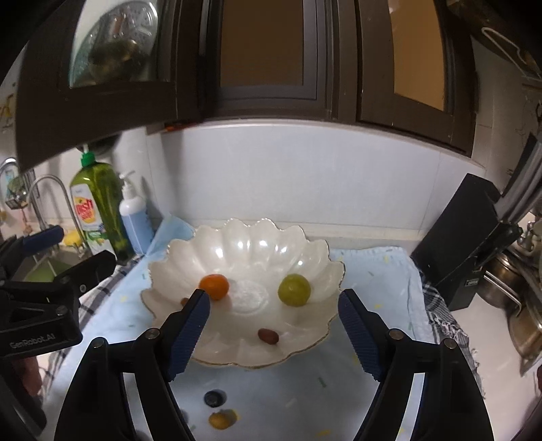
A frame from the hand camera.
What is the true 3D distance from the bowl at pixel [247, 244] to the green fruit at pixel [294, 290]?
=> About 14.7 cm
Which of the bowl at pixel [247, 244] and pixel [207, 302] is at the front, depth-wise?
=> Pixel [207, 302]
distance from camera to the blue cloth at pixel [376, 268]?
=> About 35.8 cm
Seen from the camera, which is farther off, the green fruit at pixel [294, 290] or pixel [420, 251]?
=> Pixel [420, 251]
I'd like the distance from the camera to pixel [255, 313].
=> About 29.1 cm
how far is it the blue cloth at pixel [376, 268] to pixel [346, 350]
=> About 17.9 cm
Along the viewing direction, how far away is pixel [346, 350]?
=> About 23.7 cm
